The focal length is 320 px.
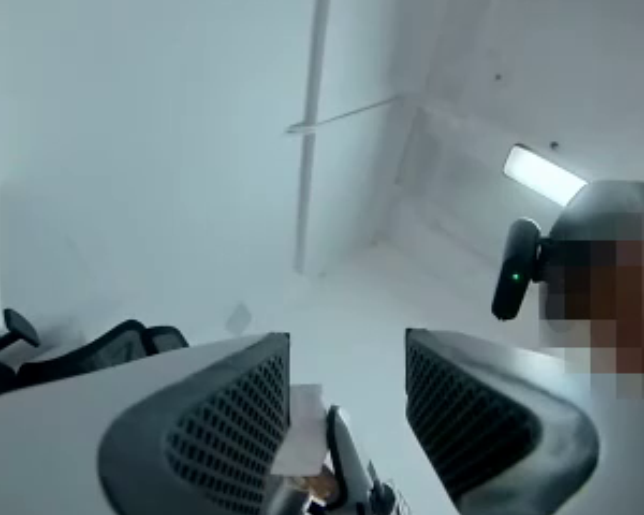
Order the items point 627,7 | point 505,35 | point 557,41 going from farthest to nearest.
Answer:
point 505,35, point 557,41, point 627,7

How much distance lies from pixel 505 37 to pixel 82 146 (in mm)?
2592

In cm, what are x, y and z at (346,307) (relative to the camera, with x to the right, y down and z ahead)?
(20.1, 42.3, 276.2)

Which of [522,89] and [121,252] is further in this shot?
[522,89]

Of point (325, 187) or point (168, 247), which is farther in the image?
point (325, 187)

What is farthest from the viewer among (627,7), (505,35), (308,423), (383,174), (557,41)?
(383,174)

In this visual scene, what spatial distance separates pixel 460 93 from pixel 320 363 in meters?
2.31

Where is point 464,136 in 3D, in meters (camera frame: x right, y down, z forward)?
(1.069, -0.871, 2.150)

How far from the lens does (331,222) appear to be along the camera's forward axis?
8.126 feet

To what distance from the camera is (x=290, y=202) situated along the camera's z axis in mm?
2112

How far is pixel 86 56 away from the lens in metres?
0.85

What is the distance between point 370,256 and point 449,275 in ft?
2.49

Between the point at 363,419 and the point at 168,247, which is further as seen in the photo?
the point at 363,419

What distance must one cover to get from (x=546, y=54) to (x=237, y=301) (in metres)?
2.82

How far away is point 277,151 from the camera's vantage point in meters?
1.74

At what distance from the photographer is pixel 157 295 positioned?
1848 mm

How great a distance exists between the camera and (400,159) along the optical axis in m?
2.56

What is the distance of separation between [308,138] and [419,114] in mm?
1086

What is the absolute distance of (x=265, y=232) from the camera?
213.8cm

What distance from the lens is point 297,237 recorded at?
2.42 meters

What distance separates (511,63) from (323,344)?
8.347 feet

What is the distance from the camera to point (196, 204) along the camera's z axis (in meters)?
1.62

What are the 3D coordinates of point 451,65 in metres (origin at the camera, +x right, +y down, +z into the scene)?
(0.960, -1.384, 1.977)
